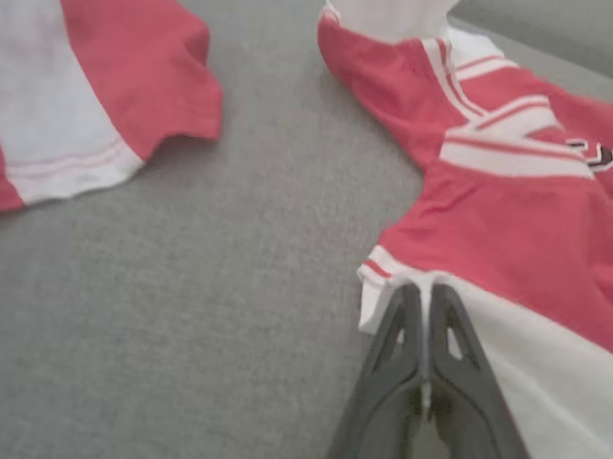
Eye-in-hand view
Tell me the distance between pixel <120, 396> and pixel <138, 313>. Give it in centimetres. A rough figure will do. 3 cm.
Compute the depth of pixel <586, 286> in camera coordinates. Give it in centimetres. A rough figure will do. 16 cm.
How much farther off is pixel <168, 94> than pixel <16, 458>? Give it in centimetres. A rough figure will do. 6 cm.
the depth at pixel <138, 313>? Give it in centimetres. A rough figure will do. 17 cm.
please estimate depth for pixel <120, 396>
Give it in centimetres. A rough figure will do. 16 cm.
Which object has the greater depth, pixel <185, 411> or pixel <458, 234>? Pixel <458, 234>.
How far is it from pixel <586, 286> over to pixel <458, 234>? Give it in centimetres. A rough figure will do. 6 cm.
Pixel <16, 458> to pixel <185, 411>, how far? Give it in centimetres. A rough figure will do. 4 cm.
